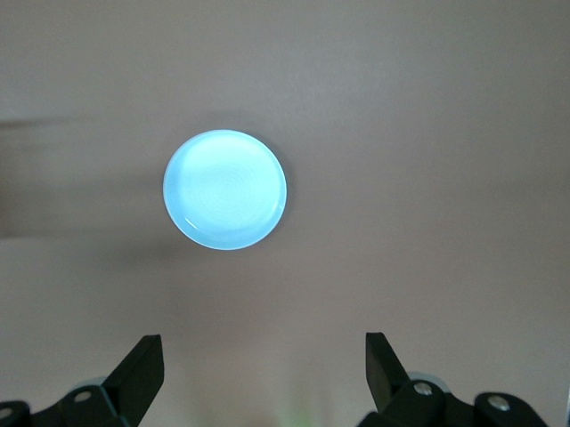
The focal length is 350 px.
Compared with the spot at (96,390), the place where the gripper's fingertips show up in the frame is higher.
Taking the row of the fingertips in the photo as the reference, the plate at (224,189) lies above it.
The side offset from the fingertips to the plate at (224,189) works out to 0.082 meters left.
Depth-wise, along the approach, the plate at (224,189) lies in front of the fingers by 0.379 meters.
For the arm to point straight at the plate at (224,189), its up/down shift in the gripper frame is 0.056 meters up.
